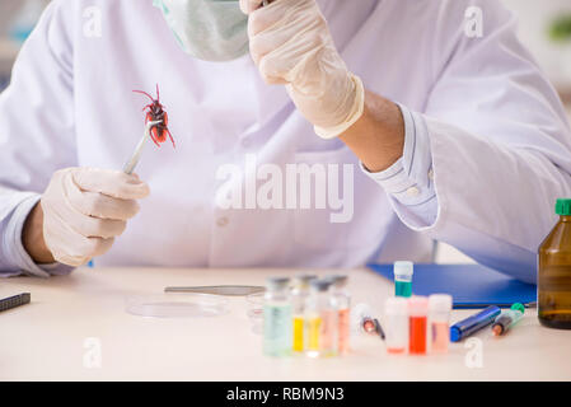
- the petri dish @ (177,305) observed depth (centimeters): 93.6
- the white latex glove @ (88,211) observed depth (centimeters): 101.1
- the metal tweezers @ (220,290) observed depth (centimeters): 99.3
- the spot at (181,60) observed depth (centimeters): 119.5
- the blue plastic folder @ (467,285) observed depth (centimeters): 104.0
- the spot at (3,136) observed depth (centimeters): 119.6
